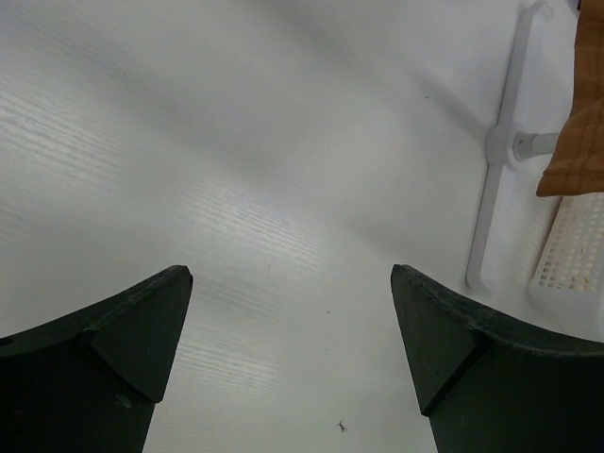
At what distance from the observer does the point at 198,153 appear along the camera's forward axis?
26.3 cm

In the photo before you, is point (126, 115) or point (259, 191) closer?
point (126, 115)

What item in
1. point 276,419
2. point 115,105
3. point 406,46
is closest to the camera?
point 115,105

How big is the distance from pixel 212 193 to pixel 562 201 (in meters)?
0.534

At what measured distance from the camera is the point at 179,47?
249mm

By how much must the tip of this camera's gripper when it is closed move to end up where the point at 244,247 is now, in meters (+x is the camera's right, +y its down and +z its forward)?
(-0.041, -0.004, 0.138)

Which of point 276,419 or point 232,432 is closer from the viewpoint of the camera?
point 232,432

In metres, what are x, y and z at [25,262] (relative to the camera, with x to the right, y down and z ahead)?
(-0.163, 0.018, 0.214)

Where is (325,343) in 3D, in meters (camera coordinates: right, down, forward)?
(0.019, 0.103, 0.338)

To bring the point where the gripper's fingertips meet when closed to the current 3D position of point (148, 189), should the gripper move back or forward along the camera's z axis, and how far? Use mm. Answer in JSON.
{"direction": "forward", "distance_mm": 97}

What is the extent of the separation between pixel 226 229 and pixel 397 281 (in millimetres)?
166

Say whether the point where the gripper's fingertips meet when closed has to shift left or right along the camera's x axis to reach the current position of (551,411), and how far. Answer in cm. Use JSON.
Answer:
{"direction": "right", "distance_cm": 4.5}

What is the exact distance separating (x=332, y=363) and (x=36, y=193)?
269 mm

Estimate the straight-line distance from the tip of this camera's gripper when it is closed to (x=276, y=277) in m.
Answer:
0.158

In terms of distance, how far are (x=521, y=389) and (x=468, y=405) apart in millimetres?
24

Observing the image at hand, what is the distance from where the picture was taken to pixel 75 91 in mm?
219

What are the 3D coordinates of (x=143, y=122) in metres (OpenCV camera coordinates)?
(-0.106, -0.072, 0.241)

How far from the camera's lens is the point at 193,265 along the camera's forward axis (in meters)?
0.268

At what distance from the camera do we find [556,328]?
57.2cm

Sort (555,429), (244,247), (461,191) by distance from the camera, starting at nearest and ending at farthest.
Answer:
1. (555,429)
2. (244,247)
3. (461,191)

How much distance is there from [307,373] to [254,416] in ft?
0.189

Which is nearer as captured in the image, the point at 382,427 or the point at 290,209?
the point at 290,209

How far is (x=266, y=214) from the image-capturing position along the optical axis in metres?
0.296

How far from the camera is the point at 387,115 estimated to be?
0.356 m

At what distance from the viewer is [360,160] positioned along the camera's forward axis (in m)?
0.343

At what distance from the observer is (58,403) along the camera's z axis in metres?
0.071

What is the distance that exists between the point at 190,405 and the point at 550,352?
273 mm
